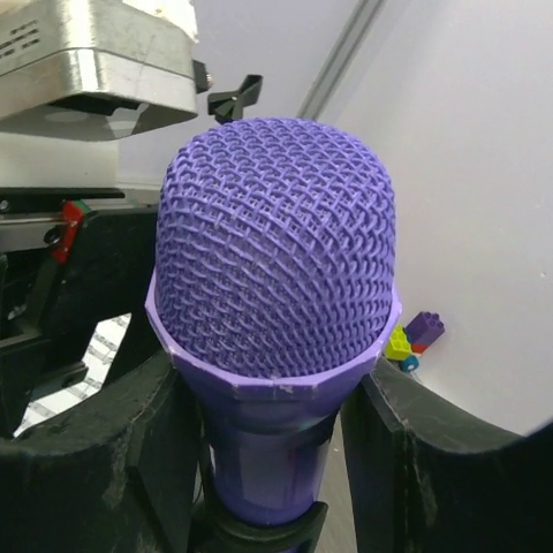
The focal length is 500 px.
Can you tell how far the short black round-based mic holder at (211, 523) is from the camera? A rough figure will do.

About 15 centimetres.

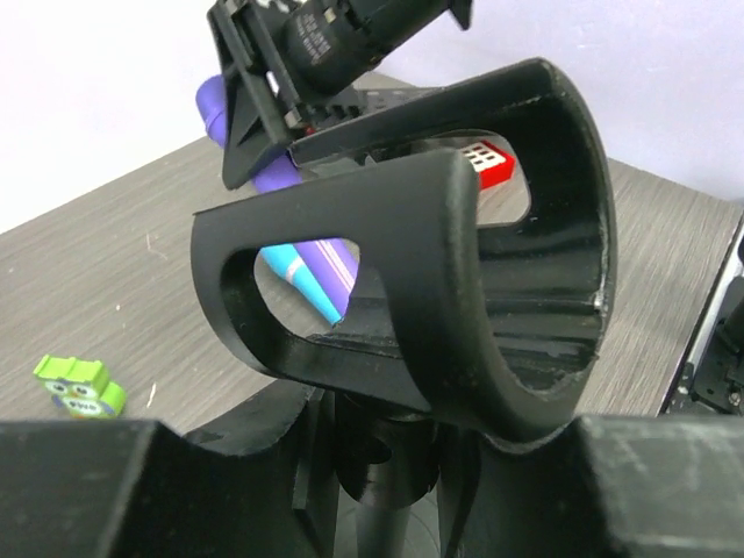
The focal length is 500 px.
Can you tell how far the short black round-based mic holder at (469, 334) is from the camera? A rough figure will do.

About 6 centimetres.

